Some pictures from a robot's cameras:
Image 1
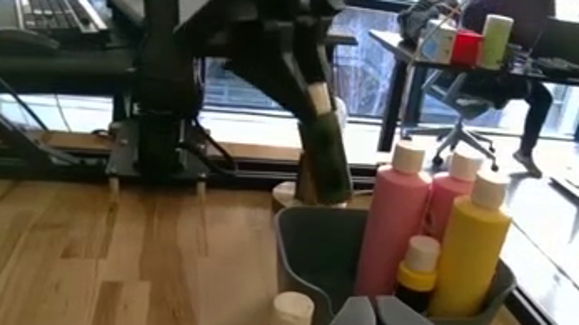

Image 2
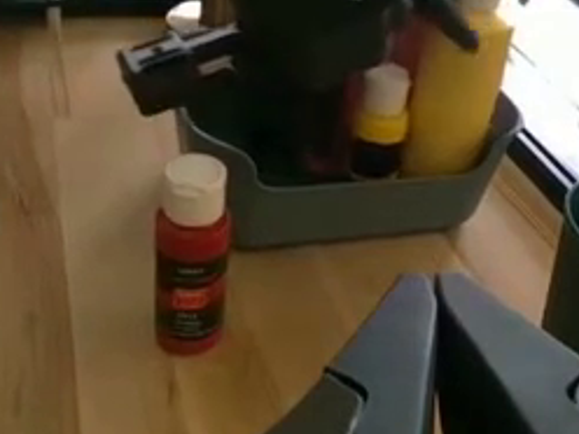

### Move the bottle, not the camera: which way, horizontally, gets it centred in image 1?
left

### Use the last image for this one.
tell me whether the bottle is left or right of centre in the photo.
left

